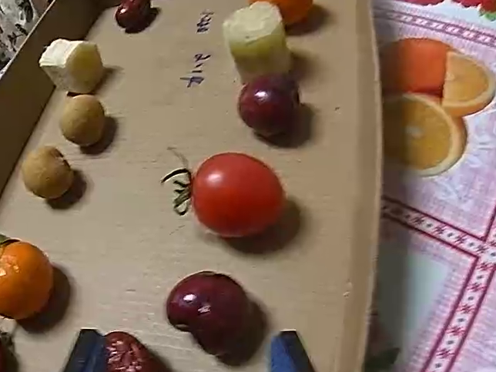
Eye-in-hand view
Question: In the picture, if the wrinkled red date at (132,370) slid a little to the right, would the sideways gap between the wrinkled red date and the tomato at (234,189) widen?
Answer: no

Question: Is the wrinkled red date neither right of the centre nor in the exact middle of the photo?
Answer: yes

Question: If the shallow cardboard tray at (118,248) were pushed sideways toward the image's middle, would it go left or right?
Answer: right

